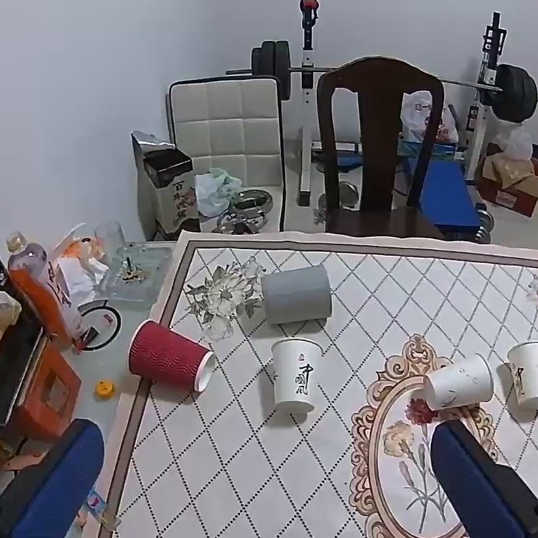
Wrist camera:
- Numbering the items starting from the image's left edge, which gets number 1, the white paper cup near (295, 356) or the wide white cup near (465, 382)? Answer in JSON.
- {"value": "the white paper cup"}
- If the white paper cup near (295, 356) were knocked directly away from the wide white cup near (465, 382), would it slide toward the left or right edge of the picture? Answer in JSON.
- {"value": "left"}
